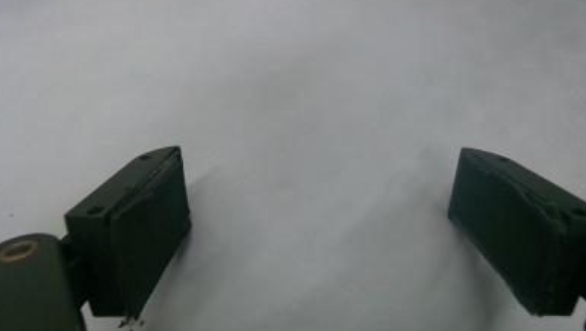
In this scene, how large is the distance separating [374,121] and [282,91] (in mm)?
35

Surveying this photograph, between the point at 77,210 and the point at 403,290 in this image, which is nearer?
the point at 77,210

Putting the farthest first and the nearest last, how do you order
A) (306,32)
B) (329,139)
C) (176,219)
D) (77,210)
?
(306,32) > (329,139) > (176,219) > (77,210)

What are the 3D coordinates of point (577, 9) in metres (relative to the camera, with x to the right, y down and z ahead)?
(0.123, -0.067, 0.140)

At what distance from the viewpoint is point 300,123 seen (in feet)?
0.374

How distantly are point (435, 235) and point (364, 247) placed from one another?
0.072 feet

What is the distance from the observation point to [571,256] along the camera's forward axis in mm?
56

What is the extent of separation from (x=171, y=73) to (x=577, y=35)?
6.45 inches

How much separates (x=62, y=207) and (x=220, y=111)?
2.25 inches

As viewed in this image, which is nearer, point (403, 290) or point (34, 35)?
point (403, 290)

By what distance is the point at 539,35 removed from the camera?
13.3cm

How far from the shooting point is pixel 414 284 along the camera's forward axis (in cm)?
9.1

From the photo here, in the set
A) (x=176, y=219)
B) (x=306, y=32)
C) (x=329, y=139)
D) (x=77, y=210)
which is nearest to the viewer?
(x=77, y=210)

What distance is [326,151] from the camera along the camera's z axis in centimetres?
10.9

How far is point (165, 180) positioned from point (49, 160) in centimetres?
5.8

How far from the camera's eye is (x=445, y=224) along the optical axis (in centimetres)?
9.9

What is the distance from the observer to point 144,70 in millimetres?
123

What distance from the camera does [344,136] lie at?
112 mm

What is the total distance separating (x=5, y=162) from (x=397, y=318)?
5.11 inches

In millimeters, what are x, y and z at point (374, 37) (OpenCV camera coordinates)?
(33, -52, 132)

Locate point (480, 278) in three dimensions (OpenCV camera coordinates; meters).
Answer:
(0.054, 0.033, 0.092)

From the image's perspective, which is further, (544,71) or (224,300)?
(544,71)

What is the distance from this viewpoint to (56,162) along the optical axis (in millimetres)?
106
